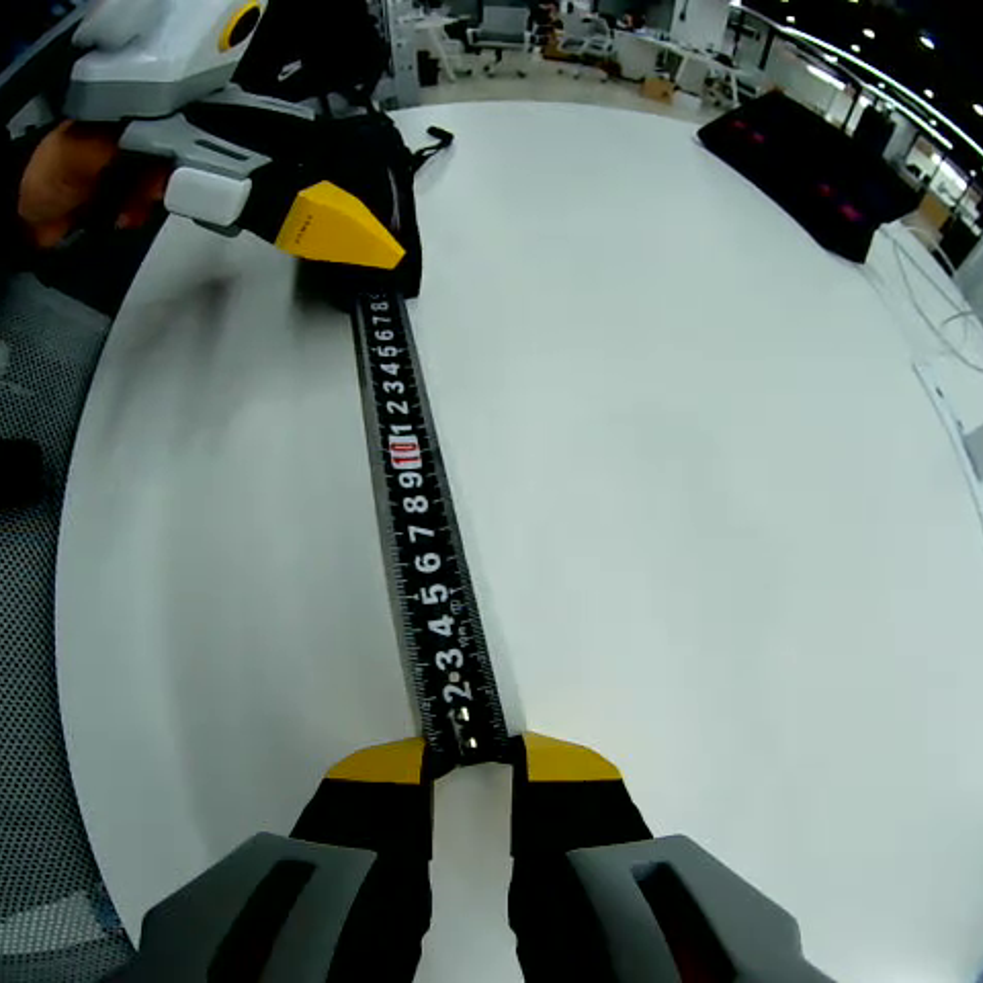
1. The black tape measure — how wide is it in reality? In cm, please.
About 2.2 cm, judging by the image.
